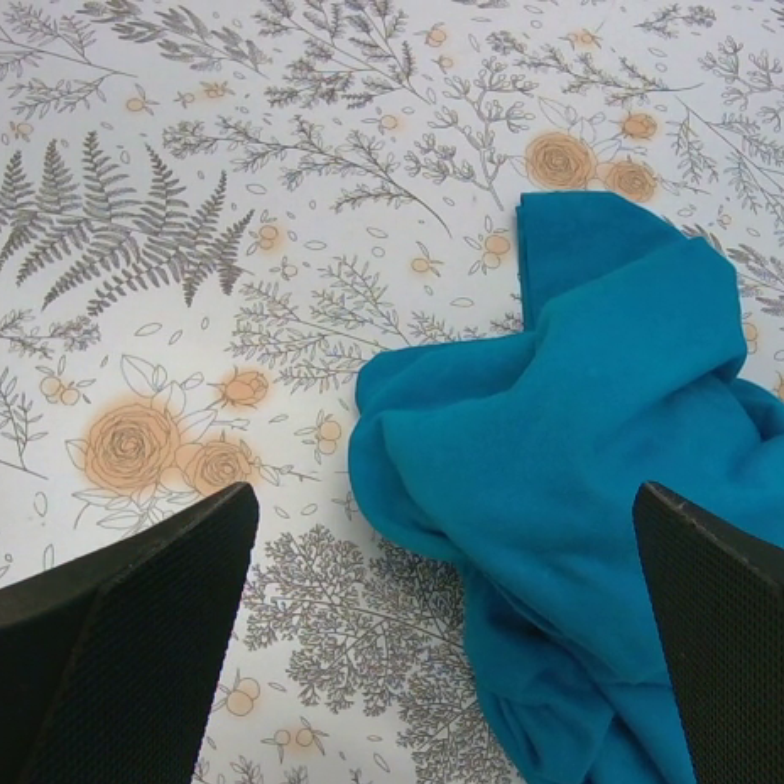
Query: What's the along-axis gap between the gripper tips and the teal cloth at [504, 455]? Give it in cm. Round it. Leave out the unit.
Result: 4
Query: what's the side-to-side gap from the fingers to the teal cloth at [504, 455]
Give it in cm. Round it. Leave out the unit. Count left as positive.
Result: -2
